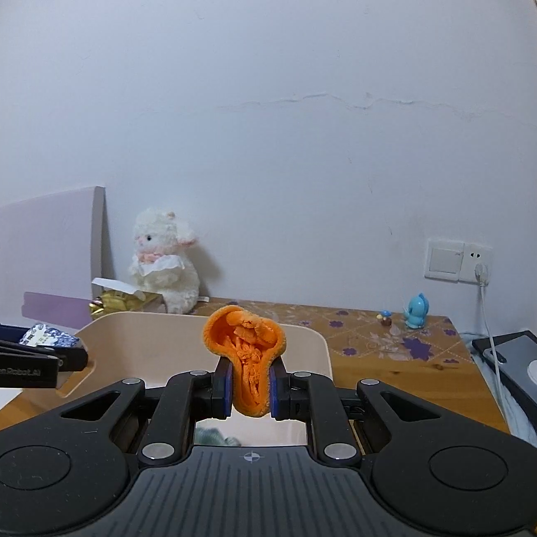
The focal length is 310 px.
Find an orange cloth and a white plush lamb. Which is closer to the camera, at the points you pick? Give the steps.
Orange cloth: at (249, 340), depth ≈ 12.7 cm
White plush lamb: at (162, 267), depth ≈ 61.1 cm
Comparison: 12.7 < 61.1
Answer: orange cloth
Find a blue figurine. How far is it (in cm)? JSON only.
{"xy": [417, 312], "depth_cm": 55.7}
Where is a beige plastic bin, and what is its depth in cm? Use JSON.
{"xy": [153, 347], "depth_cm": 40.9}
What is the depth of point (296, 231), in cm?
64.8
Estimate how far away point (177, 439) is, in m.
0.062
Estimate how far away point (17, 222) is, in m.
0.785
